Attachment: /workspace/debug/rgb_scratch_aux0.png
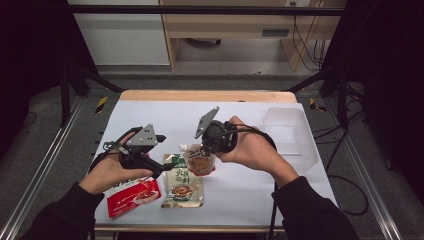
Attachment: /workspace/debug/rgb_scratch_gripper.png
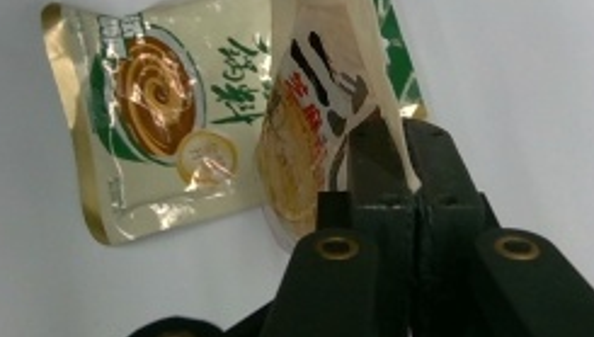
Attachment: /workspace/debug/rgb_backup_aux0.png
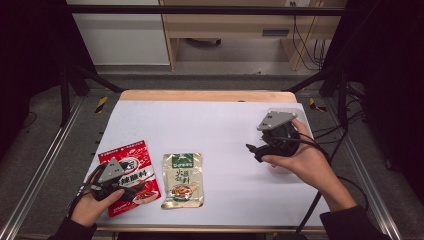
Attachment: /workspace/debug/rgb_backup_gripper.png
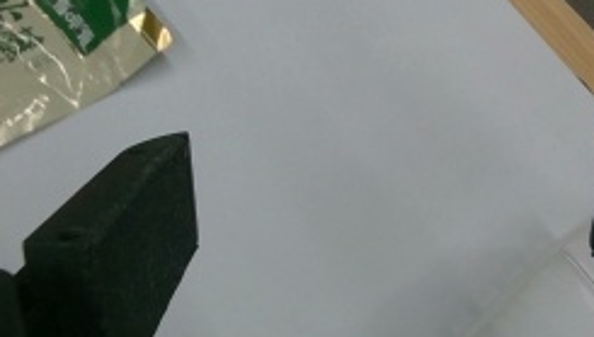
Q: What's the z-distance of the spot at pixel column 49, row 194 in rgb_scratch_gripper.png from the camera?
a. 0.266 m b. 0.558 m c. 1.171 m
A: a.
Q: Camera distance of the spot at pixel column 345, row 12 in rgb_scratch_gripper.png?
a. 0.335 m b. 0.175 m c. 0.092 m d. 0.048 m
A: c.
